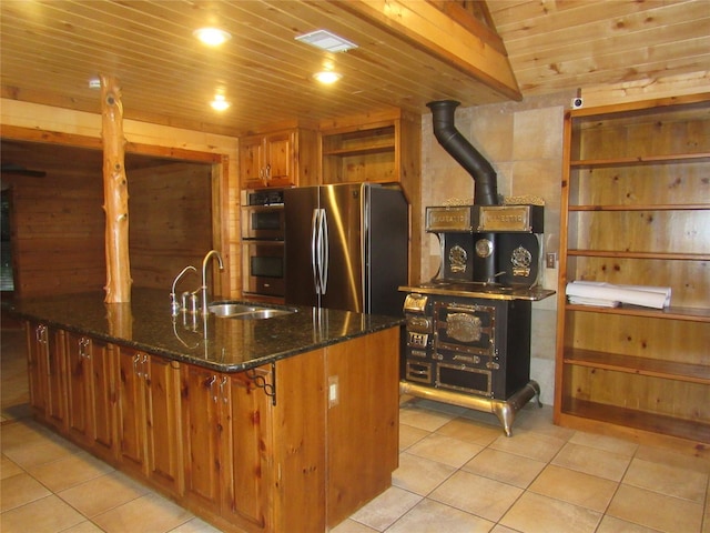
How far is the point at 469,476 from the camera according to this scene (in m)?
2.79

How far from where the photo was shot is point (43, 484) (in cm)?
269

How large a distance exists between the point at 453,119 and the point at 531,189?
2.63 ft

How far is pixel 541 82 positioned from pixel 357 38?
1684mm

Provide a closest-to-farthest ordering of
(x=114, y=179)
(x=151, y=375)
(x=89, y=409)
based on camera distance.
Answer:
(x=151, y=375)
(x=89, y=409)
(x=114, y=179)

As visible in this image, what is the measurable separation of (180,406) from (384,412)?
978mm

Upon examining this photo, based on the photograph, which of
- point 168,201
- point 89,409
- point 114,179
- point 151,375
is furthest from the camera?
point 168,201

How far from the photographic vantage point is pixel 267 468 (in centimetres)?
199

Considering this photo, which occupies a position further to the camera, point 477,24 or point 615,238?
point 615,238

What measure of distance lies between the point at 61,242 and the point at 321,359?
266 inches

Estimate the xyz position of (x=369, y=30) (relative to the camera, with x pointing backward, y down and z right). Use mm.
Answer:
(-2479, -1147, 73)

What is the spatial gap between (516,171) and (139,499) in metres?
3.31

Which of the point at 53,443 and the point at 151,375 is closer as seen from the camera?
the point at 151,375

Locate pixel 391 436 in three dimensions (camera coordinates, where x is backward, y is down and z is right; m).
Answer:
(-2.62, 0.88, 0.19)

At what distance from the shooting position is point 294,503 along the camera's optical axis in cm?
206

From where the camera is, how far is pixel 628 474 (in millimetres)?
2811

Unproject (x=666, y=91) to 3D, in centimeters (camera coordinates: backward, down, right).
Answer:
(-323, -111, 198)

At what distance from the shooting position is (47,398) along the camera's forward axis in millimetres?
3303

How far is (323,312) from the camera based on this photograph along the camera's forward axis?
9.58 ft

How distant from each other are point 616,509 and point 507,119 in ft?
9.07

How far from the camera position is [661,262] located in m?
3.48

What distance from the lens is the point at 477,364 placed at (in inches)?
136

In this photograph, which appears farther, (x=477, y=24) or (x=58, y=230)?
(x=58, y=230)
